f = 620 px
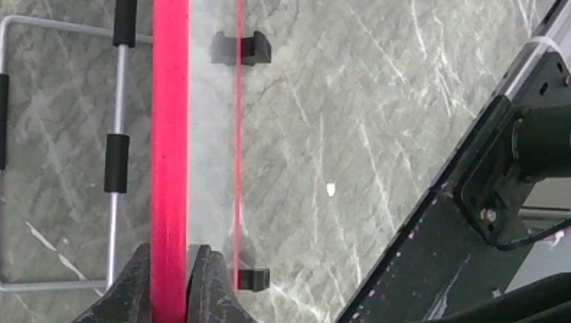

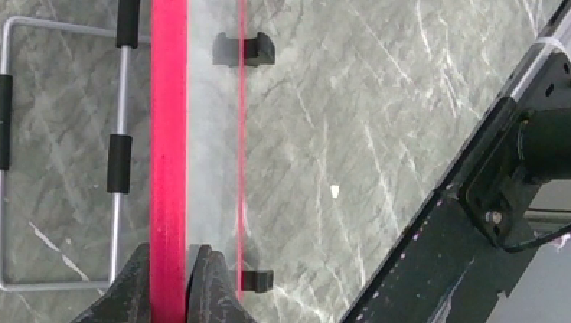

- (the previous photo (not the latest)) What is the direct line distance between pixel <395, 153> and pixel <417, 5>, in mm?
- About 126 mm
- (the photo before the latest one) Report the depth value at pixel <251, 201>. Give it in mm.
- About 428 mm
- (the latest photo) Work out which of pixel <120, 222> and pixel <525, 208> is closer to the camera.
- Pixel <120, 222>
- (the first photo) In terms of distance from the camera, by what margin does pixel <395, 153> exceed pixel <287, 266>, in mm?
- About 69 mm
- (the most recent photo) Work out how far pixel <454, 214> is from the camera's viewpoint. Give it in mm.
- About 544 mm
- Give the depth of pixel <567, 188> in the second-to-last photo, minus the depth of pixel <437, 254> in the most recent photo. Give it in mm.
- 89 mm
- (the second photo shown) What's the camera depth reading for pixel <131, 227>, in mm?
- About 374 mm
